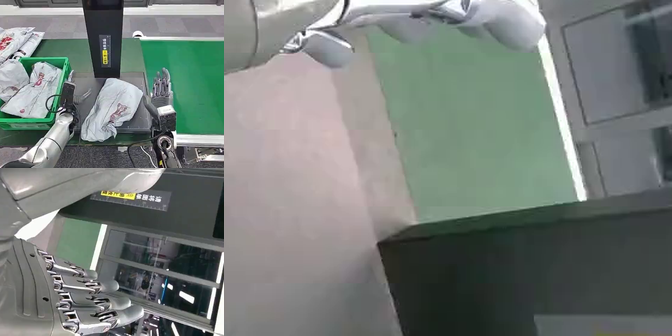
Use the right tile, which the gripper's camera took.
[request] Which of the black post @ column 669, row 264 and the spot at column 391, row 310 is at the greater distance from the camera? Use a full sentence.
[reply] Of the black post @ column 669, row 264 and the spot at column 391, row 310, the one sitting further away is the spot at column 391, row 310.
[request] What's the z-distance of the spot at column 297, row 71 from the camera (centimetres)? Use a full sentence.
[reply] From the viewpoint of this photo, the spot at column 297, row 71 is 27.0 cm away.
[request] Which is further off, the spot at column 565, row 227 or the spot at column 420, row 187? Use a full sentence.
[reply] Between the spot at column 565, row 227 and the spot at column 420, row 187, the one lying at greater depth is the spot at column 420, row 187.
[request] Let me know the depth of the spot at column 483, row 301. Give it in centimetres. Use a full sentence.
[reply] From the lens, the spot at column 483, row 301 is about 27.2 cm away.
